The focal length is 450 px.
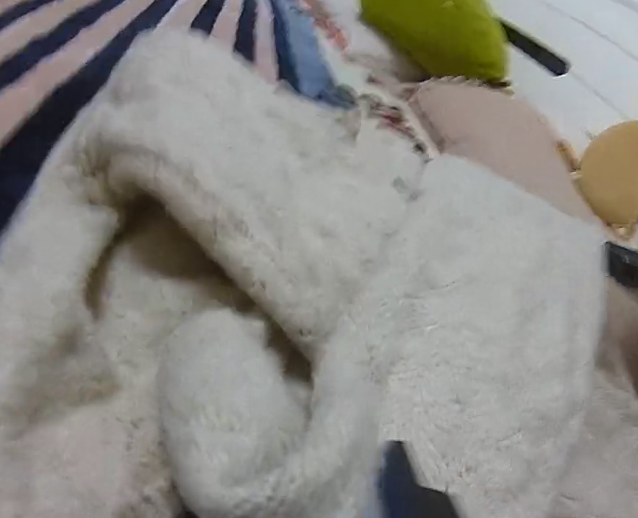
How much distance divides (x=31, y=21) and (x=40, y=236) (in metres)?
0.380

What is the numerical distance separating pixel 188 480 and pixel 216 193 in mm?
108

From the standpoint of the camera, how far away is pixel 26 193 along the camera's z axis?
0.198m

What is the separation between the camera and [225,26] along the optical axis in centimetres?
62.9

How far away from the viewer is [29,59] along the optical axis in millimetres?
299

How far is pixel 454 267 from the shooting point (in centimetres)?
21.6

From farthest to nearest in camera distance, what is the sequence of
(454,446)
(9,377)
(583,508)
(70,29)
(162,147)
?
1. (70,29)
2. (583,508)
3. (162,147)
4. (454,446)
5. (9,377)

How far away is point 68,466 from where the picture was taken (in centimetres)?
10.4

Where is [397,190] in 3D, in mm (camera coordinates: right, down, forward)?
(47, -42, 268)

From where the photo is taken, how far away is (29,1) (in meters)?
0.394

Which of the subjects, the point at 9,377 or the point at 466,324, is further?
the point at 466,324

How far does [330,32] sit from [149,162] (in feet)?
3.016

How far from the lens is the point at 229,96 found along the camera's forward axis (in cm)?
23.9

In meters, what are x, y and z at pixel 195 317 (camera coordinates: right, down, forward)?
(-0.047, 0.021, 0.165)

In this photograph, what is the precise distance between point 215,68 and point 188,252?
0.136 m

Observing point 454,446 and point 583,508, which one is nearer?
point 454,446

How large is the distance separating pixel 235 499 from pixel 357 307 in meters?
0.102

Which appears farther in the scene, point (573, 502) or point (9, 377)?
point (573, 502)

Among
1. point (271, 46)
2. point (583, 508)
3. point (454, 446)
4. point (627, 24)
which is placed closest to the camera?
point (454, 446)

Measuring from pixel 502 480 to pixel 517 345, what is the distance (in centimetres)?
6.9

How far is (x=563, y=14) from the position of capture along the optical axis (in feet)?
3.152

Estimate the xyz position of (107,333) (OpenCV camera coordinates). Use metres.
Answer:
(-0.079, 0.025, 0.153)

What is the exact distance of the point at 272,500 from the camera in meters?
0.089
